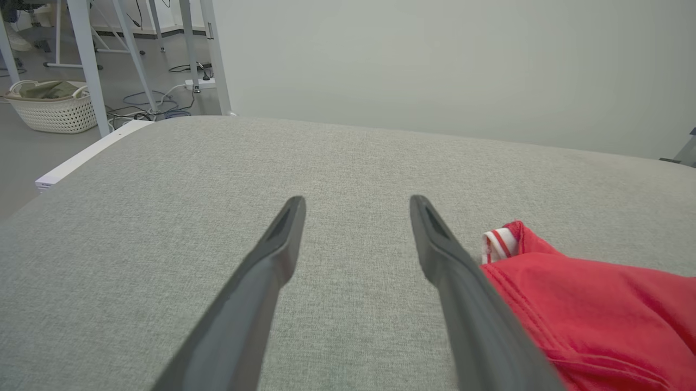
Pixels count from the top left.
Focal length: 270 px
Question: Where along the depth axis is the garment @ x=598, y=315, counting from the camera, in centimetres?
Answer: That's 16.6 centimetres.

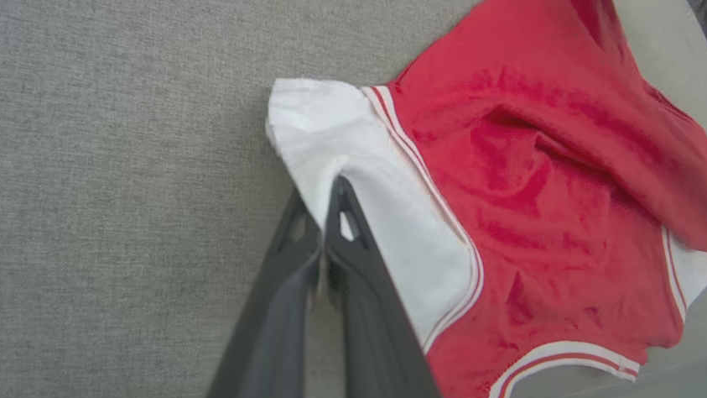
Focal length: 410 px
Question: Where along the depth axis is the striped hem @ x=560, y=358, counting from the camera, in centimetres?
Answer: That's 28.8 centimetres.

